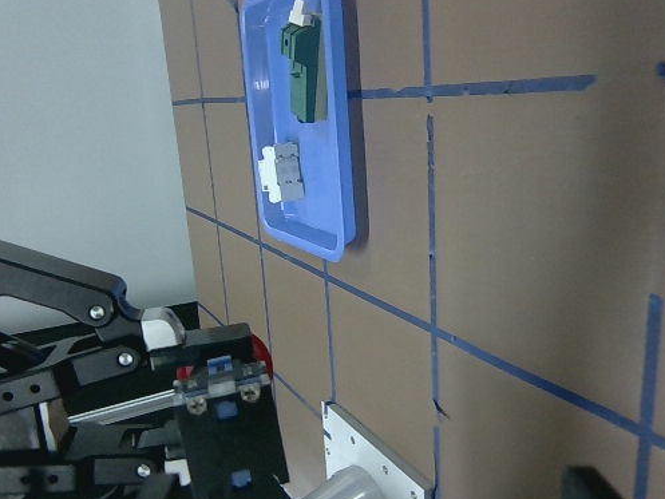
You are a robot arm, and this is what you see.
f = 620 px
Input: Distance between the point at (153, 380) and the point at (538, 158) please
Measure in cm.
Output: 34.8 cm
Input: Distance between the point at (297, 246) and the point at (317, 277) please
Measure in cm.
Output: 5.2 cm
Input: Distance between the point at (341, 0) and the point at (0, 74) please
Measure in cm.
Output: 118.7 cm
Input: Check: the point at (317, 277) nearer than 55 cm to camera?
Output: no
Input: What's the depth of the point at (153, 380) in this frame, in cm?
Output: 24.5 cm
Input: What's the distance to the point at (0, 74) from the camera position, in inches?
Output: 59.9 in
